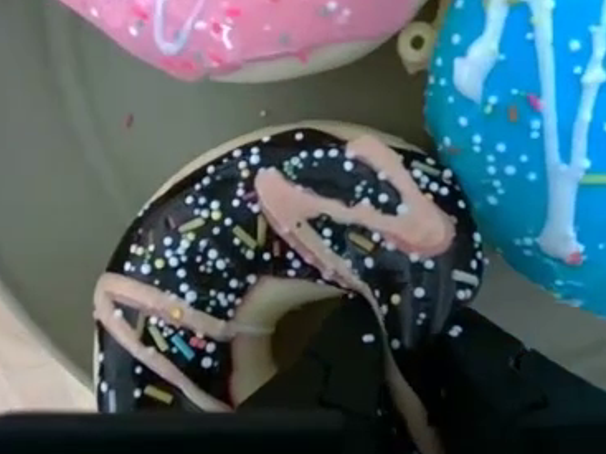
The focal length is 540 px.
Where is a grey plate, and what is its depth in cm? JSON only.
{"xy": [20, 91], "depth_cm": 11.0}
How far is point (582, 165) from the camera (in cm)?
7.7
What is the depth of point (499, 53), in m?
0.073
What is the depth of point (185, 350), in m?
0.090
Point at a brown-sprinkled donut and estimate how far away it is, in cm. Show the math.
Pixel: (314, 213)
Endpoints: (121, 241), (448, 324)
Size in the image = √((448 - 121)² + (324 - 241)²) = 337 px
True size ≈ 5.7 cm
Depth = focal length × true size / size in the image = 540 × 5.7 / 337 = 9.1 cm
